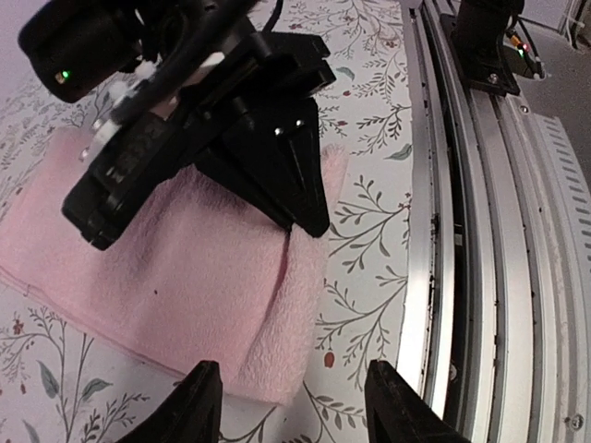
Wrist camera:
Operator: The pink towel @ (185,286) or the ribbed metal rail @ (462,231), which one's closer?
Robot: The pink towel, it seems.
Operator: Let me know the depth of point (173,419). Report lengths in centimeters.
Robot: Looks like 6.0 cm.
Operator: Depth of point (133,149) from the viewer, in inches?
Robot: It's roughly 3.6 in from the lens.
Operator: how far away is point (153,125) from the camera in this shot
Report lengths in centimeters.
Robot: 9.8 cm or so.
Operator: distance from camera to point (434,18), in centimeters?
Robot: I'd say 36.9 cm.
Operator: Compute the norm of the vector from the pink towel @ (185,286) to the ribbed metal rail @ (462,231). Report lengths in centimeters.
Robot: Straight line: 19.3 cm.
